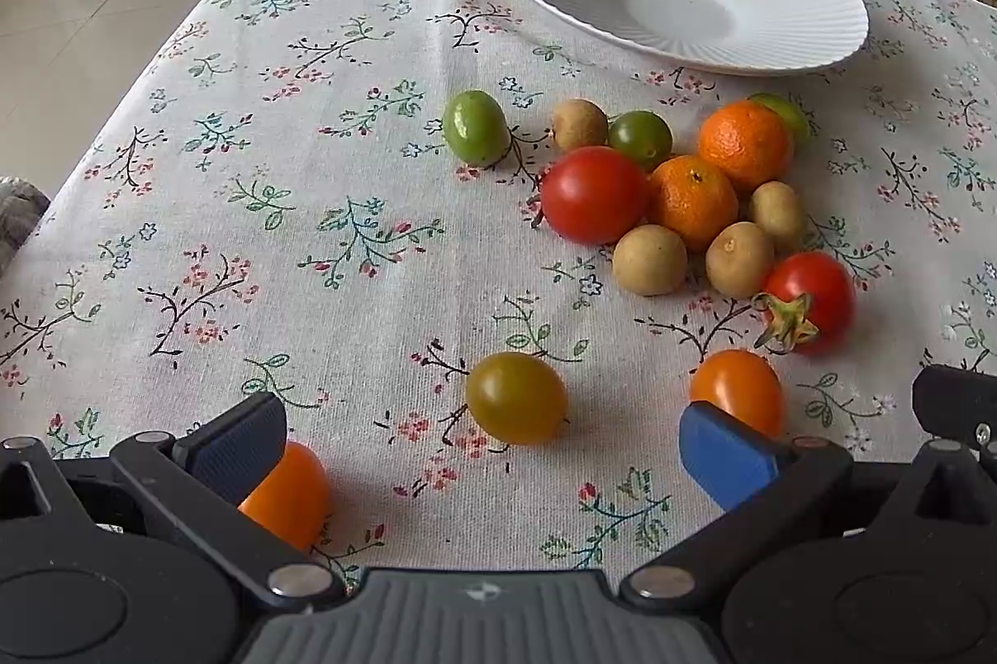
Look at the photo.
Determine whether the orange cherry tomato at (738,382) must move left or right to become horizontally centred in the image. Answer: Left
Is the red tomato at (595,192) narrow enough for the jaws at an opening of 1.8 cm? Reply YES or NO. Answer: NO
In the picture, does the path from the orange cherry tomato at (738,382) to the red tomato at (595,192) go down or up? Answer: Up
